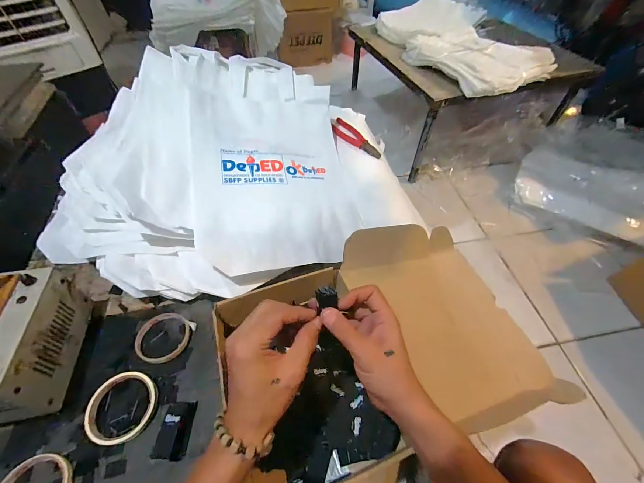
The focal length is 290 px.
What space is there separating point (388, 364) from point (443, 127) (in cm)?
123.7

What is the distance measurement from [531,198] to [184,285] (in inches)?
49.72

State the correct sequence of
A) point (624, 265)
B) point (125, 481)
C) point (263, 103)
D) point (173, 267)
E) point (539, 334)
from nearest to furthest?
point (125, 481) → point (173, 267) → point (263, 103) → point (539, 334) → point (624, 265)

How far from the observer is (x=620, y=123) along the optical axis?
1.169 metres

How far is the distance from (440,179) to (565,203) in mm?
527

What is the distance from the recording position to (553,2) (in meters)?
1.440

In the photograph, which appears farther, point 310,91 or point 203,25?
point 203,25

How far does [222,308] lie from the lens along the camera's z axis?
1.440ft

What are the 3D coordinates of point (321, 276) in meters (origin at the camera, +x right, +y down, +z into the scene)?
(-0.002, 0.059, 0.481)

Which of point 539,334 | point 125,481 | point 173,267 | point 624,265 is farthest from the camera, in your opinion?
point 624,265

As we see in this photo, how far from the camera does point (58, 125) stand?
1.074m

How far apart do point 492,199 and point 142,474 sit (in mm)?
1295

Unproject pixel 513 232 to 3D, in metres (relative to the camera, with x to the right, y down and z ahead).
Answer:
(0.695, -0.033, 1.035)

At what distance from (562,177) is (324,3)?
67.55 inches

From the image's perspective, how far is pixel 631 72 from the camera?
1208mm

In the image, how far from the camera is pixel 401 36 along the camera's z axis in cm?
125.7

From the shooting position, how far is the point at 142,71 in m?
0.637

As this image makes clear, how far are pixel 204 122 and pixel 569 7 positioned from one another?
1870 mm

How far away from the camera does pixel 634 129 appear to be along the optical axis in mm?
1104

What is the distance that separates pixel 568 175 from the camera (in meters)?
1.203

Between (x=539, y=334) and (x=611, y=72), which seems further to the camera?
(x=611, y=72)

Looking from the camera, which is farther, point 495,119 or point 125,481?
point 495,119

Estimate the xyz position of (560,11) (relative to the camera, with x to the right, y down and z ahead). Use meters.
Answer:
(1.187, -1.141, 1.418)
